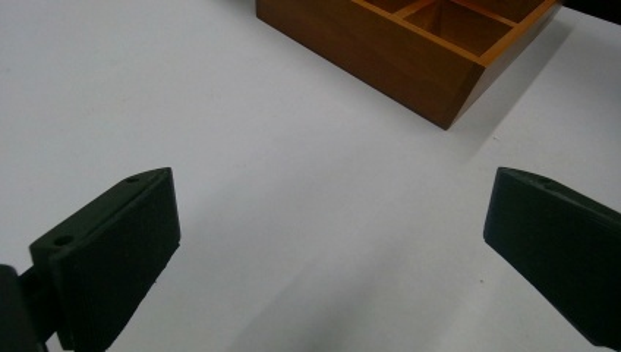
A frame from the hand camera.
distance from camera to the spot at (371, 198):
18 centimeters
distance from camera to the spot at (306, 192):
18 centimeters
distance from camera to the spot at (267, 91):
22 centimeters
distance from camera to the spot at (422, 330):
14 centimeters
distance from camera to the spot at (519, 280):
16 centimeters
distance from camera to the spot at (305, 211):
17 centimeters
